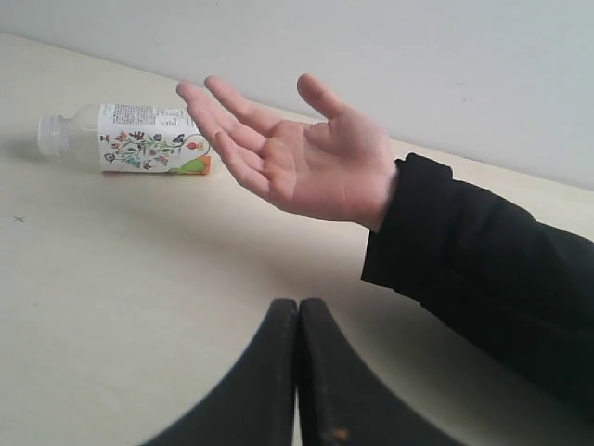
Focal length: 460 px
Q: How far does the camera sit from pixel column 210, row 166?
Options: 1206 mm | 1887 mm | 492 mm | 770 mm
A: 492 mm
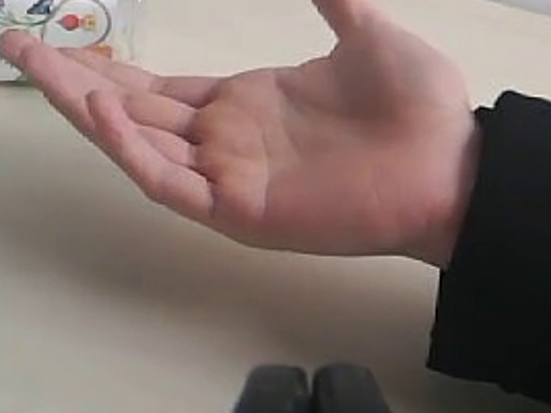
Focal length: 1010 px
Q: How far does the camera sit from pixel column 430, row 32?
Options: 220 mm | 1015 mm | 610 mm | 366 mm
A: 610 mm
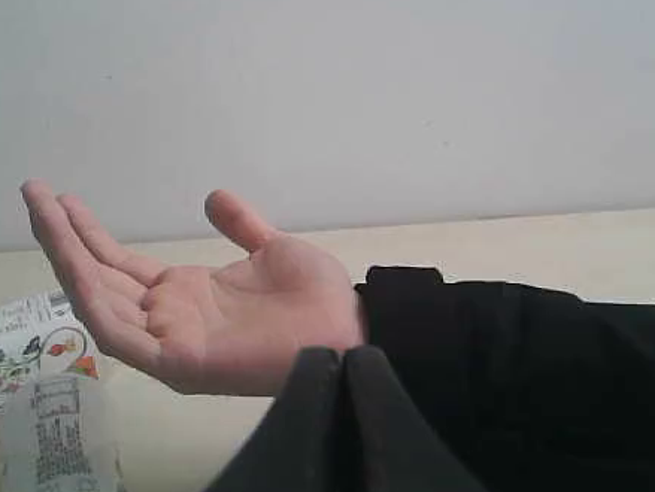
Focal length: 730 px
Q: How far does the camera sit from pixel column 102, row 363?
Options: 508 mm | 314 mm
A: 508 mm
